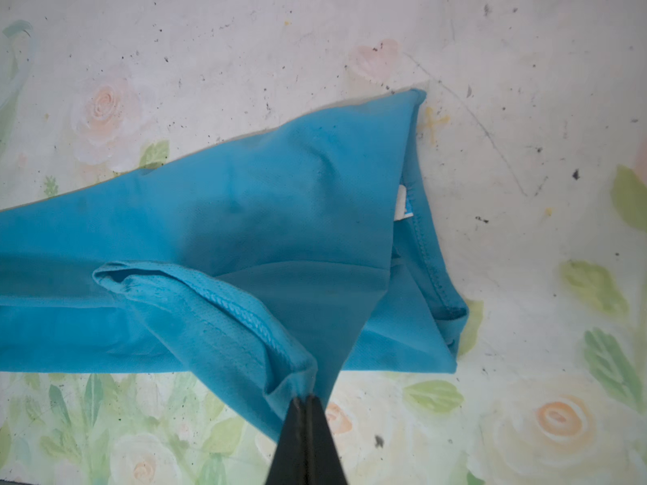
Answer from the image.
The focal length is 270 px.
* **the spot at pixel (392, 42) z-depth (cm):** 22.2
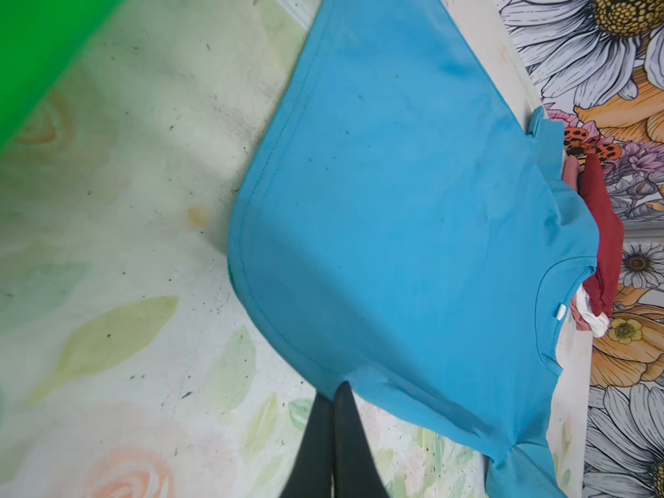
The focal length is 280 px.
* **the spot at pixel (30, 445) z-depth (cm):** 12.6
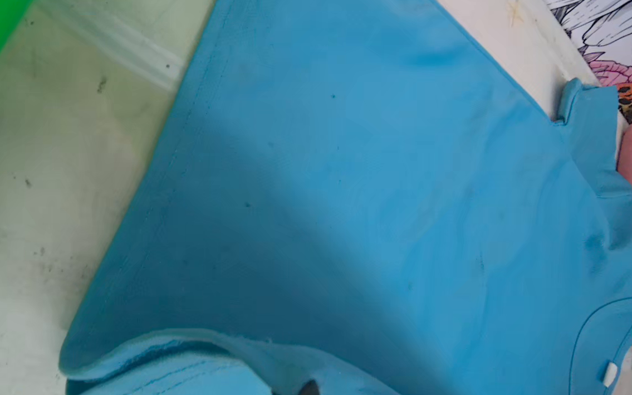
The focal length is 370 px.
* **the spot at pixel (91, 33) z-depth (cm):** 17.1
